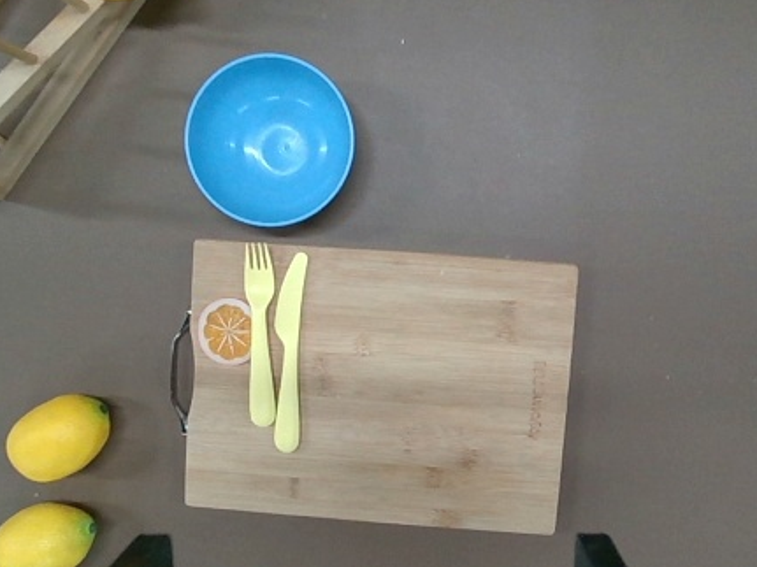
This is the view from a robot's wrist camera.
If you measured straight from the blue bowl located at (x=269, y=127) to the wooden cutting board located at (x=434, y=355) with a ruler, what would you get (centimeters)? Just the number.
23.6

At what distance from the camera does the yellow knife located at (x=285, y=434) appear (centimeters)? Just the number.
58.7

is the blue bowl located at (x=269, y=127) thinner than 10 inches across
yep

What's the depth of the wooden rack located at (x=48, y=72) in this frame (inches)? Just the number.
21.0

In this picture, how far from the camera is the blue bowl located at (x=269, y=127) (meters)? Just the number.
0.565

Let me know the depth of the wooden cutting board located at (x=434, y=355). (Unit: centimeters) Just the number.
58.2

